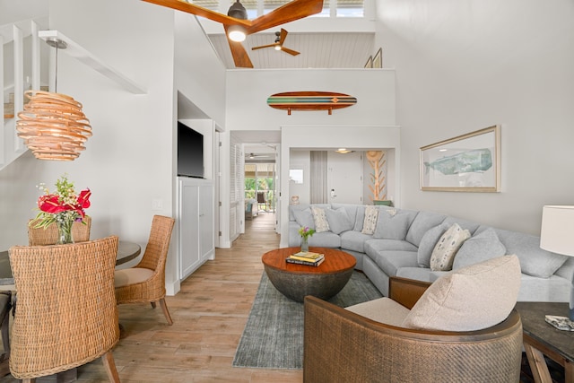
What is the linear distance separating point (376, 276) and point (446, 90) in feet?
8.51

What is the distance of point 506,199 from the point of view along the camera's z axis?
2482 mm

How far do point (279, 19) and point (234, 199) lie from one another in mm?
4261

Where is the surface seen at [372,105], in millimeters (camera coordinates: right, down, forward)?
(1733, -1742, 5207)

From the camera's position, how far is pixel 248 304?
9.24 feet

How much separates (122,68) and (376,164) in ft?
17.5

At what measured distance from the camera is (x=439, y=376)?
90cm

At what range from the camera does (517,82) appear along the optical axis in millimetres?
2352

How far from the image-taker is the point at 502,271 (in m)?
0.99

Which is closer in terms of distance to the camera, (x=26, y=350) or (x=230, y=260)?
(x=26, y=350)

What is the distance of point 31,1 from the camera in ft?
13.4

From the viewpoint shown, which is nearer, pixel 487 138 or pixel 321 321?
pixel 321 321

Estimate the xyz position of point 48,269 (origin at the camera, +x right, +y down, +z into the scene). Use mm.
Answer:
(-1169, 383, 1264)

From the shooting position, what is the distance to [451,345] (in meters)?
0.90

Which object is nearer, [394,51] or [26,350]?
[26,350]

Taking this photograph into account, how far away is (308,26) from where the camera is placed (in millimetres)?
6004

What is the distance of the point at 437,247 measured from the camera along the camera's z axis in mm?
2477

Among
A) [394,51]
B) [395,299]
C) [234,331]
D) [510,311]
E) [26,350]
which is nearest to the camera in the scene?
[510,311]

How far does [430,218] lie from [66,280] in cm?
361

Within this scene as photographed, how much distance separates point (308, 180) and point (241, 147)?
2.16 metres

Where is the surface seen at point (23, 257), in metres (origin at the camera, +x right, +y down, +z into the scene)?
(-1.24, 0.31, 1.22)

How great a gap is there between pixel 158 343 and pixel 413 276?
2310 millimetres

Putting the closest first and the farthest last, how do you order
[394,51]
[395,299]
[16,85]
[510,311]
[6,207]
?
[510,311]
[395,299]
[16,85]
[6,207]
[394,51]
